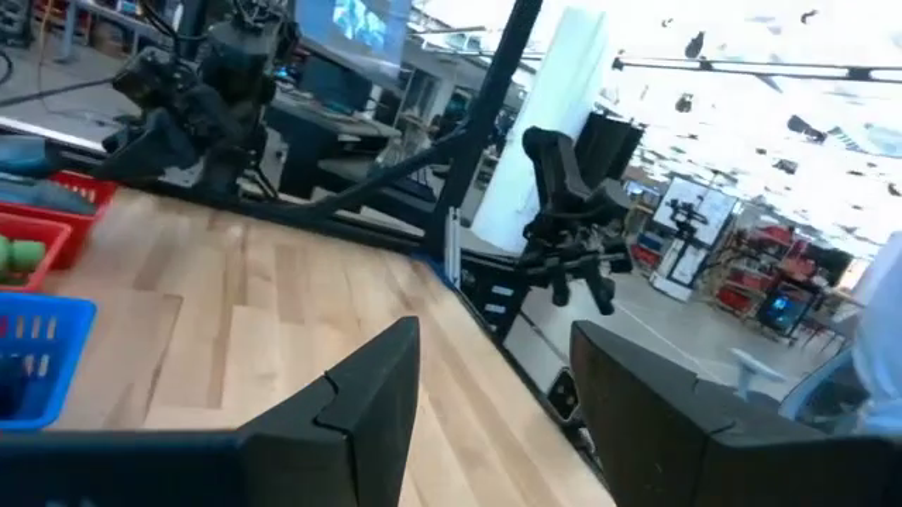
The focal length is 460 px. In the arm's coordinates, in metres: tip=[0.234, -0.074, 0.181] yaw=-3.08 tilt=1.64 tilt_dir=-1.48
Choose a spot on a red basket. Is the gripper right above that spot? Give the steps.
Red basket: at (20, 227)
Spot straight below the gripper: below the picture
Offset right in the picture ≈ -0.307 m
Offset up in the picture ≈ 0.230 m
Picture right, in the arm's axes = (cos(yaw), sin(yaw)) = (cos(-3.08), sin(-3.08)) = (-0.998, -0.062)
Picture up, in the arm's axes = (-sin(yaw), cos(yaw)) = (0.062, -0.998)
Move = offset right × picture right + offset up × picture up = -0.307 × (-0.998, -0.062) + 0.230 × (0.062, -0.998) = (0.321, -0.211) m
Goal = tip + move = (0.234, -0.074) + (0.321, -0.211) = (0.555, -0.285) m
Length of the move = √(0.321² + (-0.211)²) = 0.384 m
Lined up (within 0.02 m)? 0.384 ≥ 0.02, so no
